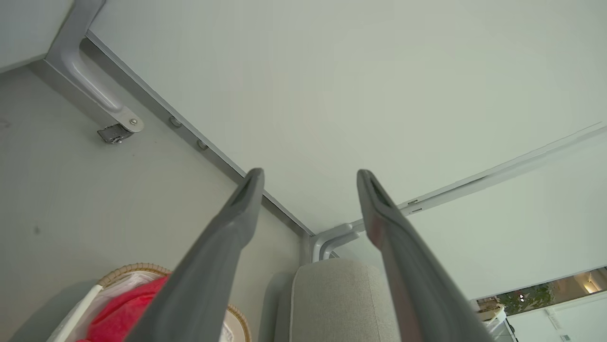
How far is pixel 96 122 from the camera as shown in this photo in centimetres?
51.7

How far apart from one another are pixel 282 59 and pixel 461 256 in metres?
1.158

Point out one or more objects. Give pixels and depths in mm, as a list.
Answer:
- seat (332, 299): 568 mm
- clothing (128, 313): 295 mm
- basket (123, 270): 312 mm

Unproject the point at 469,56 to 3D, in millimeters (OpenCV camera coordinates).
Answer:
(370, -237, 509)

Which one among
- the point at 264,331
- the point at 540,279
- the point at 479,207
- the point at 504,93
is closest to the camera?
the point at 504,93

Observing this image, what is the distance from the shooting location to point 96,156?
0.489m

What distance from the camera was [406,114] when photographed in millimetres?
619

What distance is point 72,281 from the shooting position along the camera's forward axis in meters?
0.368

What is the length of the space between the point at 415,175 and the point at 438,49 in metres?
0.395

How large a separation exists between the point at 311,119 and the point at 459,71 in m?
0.372

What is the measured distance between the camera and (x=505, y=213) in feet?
2.804

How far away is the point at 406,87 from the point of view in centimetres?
56.9

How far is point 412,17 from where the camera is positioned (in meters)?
0.471

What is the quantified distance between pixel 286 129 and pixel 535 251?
1.282 meters

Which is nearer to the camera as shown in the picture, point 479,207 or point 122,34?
point 122,34

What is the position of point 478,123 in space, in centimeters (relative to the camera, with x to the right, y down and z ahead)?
(47.3, -10.4, 61.9)

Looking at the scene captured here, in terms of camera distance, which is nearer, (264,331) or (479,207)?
(264,331)

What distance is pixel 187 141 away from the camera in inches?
28.67
